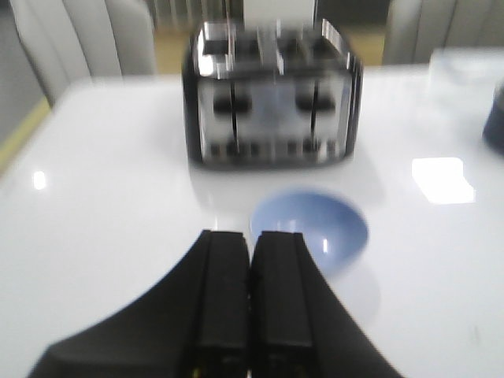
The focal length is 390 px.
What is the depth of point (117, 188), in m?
0.59
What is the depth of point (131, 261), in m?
0.47
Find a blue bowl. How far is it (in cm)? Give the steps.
Position in the image: (333, 228)
Edges: (261, 202), (359, 250)
Apparent size = √((359 - 261)² + (250 - 202)²) = 109 px
Actual size ≈ 12.8 cm
Distance from the camera = focal length × actual size / apparent size = 390 × 12.8 / 109 = 45.8 cm
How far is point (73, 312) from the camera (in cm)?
42.0
